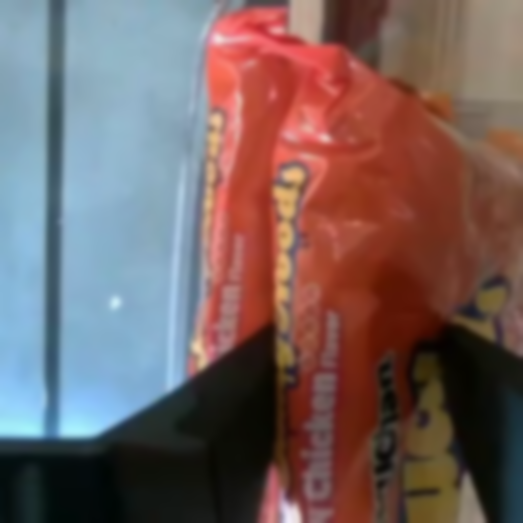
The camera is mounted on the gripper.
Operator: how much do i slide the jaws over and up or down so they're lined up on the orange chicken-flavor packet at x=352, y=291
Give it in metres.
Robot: Left: 0.006 m, up: 0.024 m.
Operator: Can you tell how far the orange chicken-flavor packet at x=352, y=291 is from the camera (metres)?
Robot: 0.079 m.
